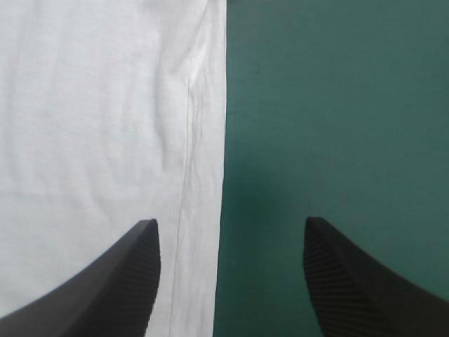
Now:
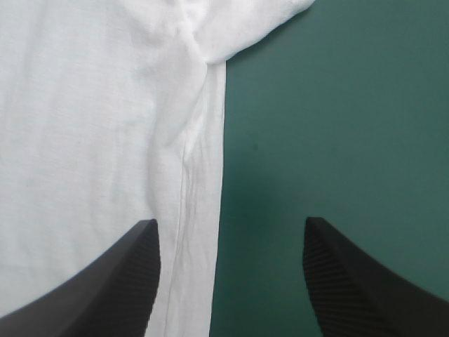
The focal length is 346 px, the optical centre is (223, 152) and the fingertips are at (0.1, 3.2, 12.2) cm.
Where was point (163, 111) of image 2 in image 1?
[168, 39]
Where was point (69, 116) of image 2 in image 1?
[79, 49]
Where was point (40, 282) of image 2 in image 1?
[56, 210]
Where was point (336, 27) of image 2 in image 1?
out of view
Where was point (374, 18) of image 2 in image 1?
out of view
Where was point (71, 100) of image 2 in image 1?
[80, 33]
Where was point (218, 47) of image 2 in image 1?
out of view
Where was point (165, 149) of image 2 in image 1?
[170, 76]
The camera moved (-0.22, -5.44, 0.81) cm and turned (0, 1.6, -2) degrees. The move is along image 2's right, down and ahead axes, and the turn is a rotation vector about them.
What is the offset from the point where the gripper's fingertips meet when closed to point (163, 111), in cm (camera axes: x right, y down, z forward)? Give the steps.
In image 1: (168, 39)
Lens distortion: small
Corrected for the turn = (168, 39) rotated by (0, -1.6, 2) degrees = (162, 36)
Shift in y = 36 − 111 = -75 px
Pixels from centre = 36 − 152 = -116 px
Depth = (focal length × move down − pixels from centre × move ahead) / shift = (346 × (-5.44) − (-116) × 0.81) / (-75) = (-1882.24 − (-93.96)) / (-75) = -1788.28 / (-75) = 23.8 cm
Right of the camera = (x − centre x) × depth / focal length = (163 − 223) × 23.8 / 346 = -4.1 cm
Down from the camera = (y − centre y) × depth / focal length = (111 − 152) × 23.8 / 346 = -2.8 cm
From the fingertips = (right, down, depth) − fingertips = (-4.1, -2.8, 23.8) − (0.1, 3.2, 12.2) = (-4.2, -6.0, 11.6) cm
Between the fingers? no
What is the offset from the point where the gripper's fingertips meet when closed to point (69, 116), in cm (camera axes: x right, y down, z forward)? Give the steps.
In image 1: (79, 49)
Lens distortion: small
Corrected for the turn = (79, 49) rotated by (0, -1.6, 2) degrees = (71, 43)
Shift in y = 43 − 116 = -73 px
Pixels from centre = 43 − 152 = -109 px
Depth = (focal length × move down − pixels from centre × move ahead) / shift = (346 × (-5.44) − (-109) × 0.81) / (-73) = (-1882.24 − (-88.29)) / (-73) = -1793.95 / (-73) = 24.6 cm
Right of the camera = (x − centre x) × depth / focal length = (69 − 223) × 24.6 / 346 = -10.9 cm
Down from the camera = (y − centre y) × depth / focal length = (116 − 152) × 24.6 / 346 = -2.6 cm
From the fingertips = (right, down, depth) − fingertips = (-10.9, -2.6, 24.6) − (0.1, 3.2, 12.2) = (-11.0, -5.8, 12.4) cm
Between the fingers? no
